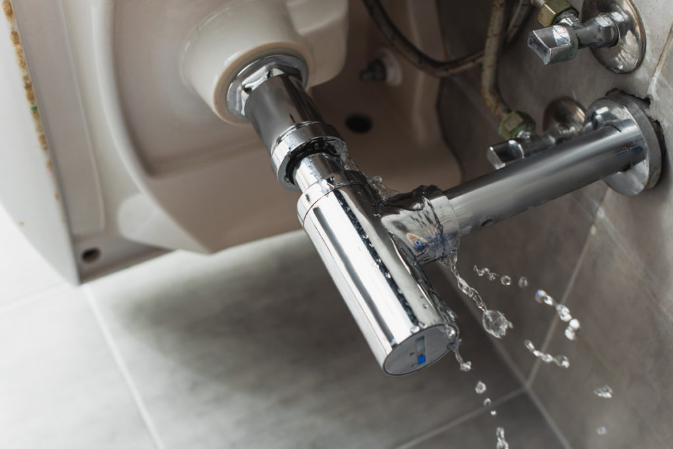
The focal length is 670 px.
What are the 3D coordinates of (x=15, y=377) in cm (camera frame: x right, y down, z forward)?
(-39, 19, 81)

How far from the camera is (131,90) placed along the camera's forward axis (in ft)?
1.73

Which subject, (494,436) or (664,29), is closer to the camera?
(664,29)

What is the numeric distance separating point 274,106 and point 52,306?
22.0 inches

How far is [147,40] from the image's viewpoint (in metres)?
0.50

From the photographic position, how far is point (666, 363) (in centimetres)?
54

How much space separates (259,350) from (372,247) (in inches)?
18.3

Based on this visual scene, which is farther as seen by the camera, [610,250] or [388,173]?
[388,173]

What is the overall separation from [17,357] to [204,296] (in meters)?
0.24

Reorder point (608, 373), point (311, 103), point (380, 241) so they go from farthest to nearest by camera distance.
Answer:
point (608, 373) → point (311, 103) → point (380, 241)

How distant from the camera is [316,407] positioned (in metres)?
0.79

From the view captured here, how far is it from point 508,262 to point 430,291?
1.21 feet

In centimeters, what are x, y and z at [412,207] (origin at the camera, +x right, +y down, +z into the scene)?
(5, -1, 43)

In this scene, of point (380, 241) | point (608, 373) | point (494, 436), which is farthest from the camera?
point (494, 436)

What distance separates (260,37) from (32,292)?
0.59 meters

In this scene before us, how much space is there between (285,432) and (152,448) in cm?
15

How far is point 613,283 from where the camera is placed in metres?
0.58

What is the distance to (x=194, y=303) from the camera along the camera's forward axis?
34.3 inches

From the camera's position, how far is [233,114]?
0.53 meters

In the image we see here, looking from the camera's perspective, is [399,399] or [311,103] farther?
[399,399]

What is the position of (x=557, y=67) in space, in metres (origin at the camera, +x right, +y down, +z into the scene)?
(0.18, -0.13, 0.54)

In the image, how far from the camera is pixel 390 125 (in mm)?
762

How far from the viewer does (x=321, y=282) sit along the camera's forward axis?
0.89 m
